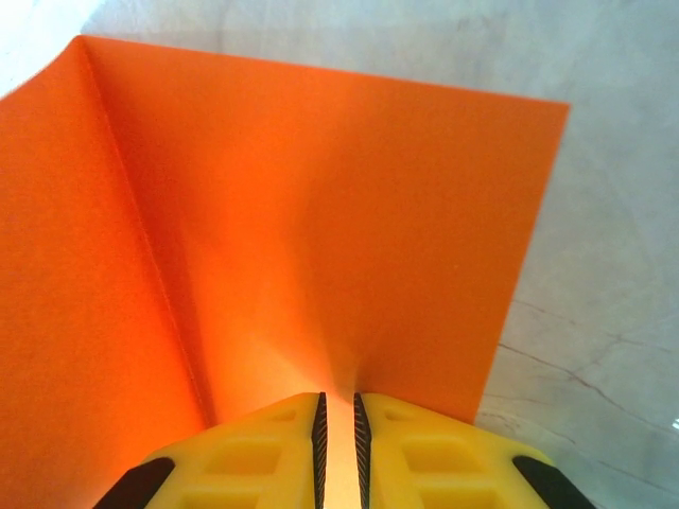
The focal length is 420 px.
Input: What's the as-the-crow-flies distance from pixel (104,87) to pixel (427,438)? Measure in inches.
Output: approximately 3.5 in
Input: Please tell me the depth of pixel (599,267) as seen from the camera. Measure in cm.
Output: approximately 4.8 cm
